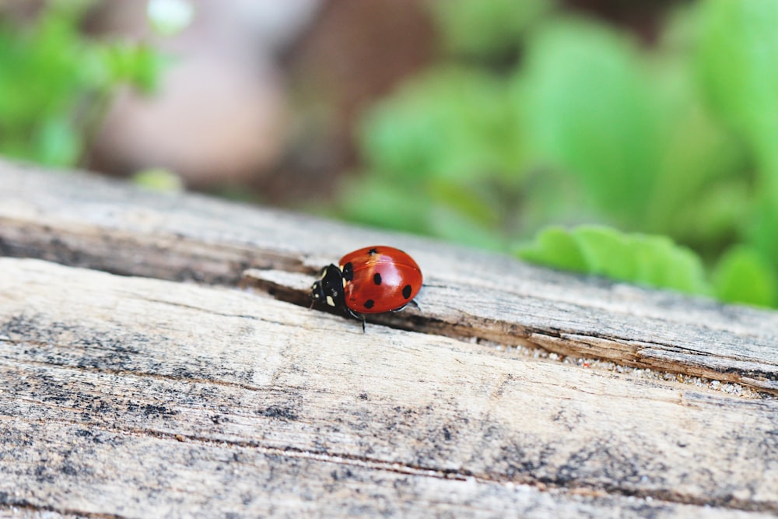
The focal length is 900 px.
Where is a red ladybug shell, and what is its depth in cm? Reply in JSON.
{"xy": [379, 279], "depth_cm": 6.7}
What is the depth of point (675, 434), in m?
0.059
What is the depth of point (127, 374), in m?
0.063
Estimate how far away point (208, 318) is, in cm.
6.7
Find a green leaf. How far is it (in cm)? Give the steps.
Position in the image: (619, 257)
Opposite edges: (521, 247), (703, 272)
Apparent size = √((703 - 521)² + (272 - 247)²) = 184 px
Actual size ≈ 1.5 cm
Distance from the camera = focal length · actual size / apparent size = 900 · 1.5 / 184 = 7.3 cm
